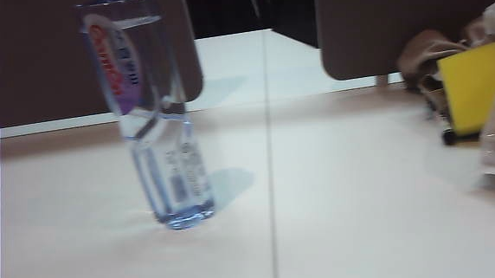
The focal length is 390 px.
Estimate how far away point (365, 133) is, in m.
0.520
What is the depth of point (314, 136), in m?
0.532
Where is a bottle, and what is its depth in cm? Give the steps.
Location: (139, 77)
Edges: (118, 116), (183, 94)
Apparent size = sqrt((183 - 118)^2 + (116 - 94)^2) = 69 px
Real size: about 5.7 cm
Depth = focal length * real size / apparent size = 390 * 5.7 / 69 = 32.2 cm
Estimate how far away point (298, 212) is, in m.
0.385
